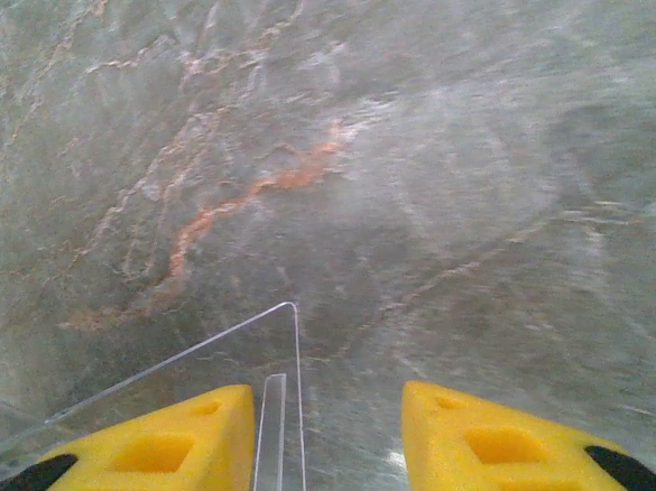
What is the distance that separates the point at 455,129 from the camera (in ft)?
0.329

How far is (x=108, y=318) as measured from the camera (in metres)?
0.188

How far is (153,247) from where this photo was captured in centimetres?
16.4

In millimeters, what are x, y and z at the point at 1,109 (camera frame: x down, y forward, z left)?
(-66, 207, 158)

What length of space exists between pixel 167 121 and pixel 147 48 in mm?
26

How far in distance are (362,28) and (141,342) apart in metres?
0.144

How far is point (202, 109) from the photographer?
0.139 meters

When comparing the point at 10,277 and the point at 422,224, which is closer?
the point at 422,224

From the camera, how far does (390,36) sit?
10.4cm

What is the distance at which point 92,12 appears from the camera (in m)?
0.160

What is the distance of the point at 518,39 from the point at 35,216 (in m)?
0.216

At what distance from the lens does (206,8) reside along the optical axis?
132 millimetres

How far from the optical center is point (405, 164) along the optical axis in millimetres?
108

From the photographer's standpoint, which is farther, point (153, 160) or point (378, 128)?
point (153, 160)

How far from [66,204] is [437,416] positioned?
0.183m

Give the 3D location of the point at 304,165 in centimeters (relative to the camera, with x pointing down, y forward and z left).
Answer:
(-2.3, 12.3, 0.7)

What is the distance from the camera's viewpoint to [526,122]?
92 millimetres

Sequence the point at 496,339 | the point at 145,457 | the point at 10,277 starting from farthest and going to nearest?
the point at 10,277, the point at 496,339, the point at 145,457

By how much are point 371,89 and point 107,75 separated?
111mm

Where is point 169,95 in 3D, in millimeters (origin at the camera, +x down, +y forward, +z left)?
(-51, 146, 54)

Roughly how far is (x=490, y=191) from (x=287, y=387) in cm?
8.6

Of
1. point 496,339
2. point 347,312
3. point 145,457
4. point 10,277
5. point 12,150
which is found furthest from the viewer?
point 10,277

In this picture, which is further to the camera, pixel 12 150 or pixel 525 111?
pixel 12 150
